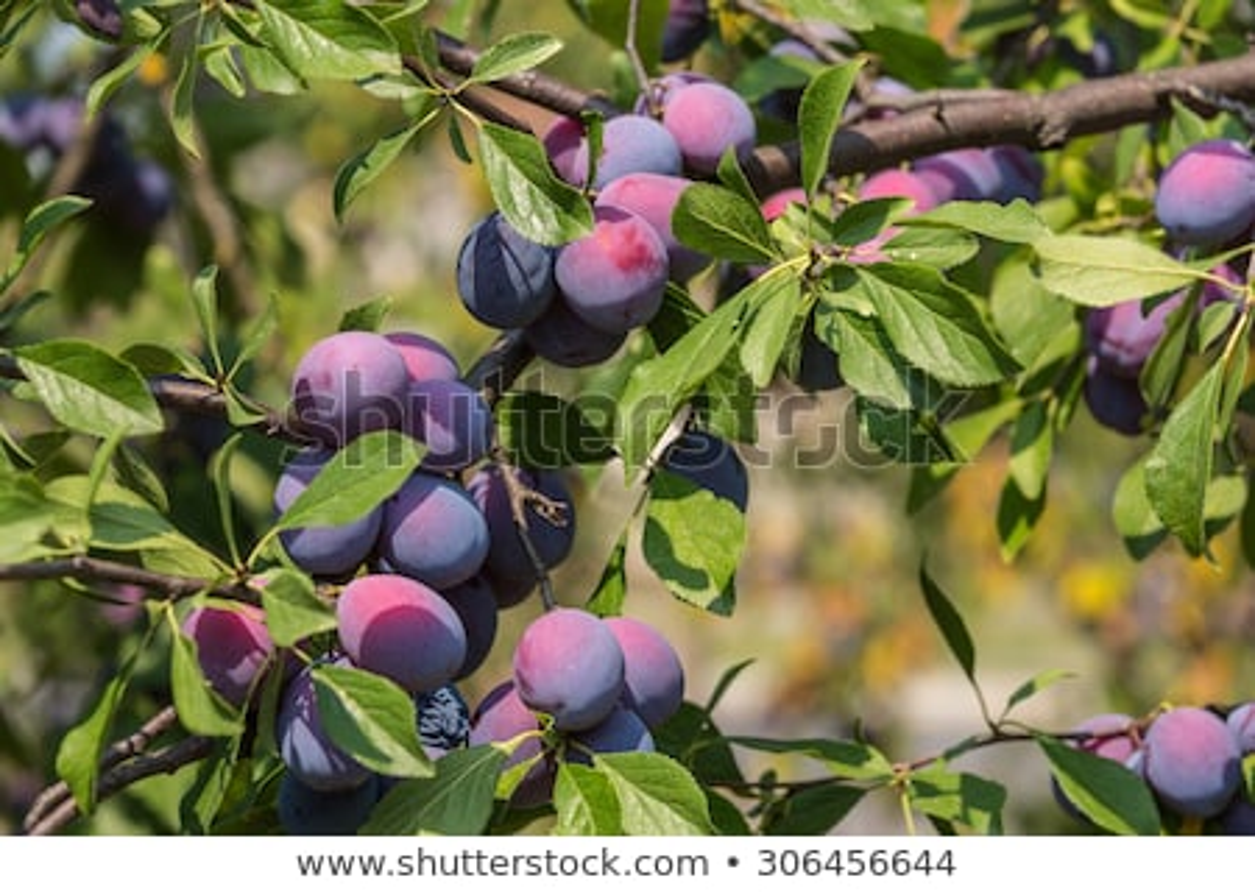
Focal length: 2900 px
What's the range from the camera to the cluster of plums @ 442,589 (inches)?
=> 36.1 in.
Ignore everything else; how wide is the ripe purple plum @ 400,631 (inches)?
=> 1.1 in.
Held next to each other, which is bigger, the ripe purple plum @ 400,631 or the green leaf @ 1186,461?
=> The green leaf.
